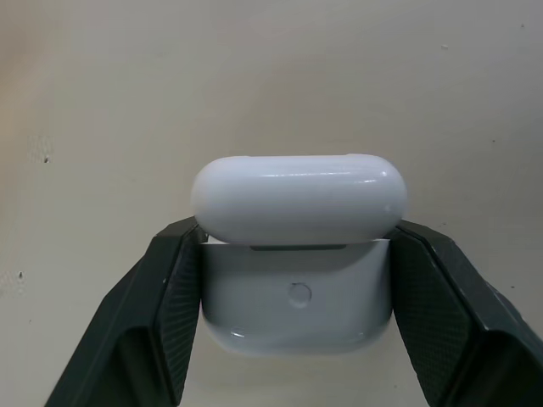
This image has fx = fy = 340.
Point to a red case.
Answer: I don't see any red case in this image.
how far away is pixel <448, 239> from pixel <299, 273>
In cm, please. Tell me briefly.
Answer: Approximately 3.5 cm.
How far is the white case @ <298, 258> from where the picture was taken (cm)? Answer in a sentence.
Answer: It's about 8.2 cm away.
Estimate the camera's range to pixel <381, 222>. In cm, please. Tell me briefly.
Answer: Depth: 7.3 cm.
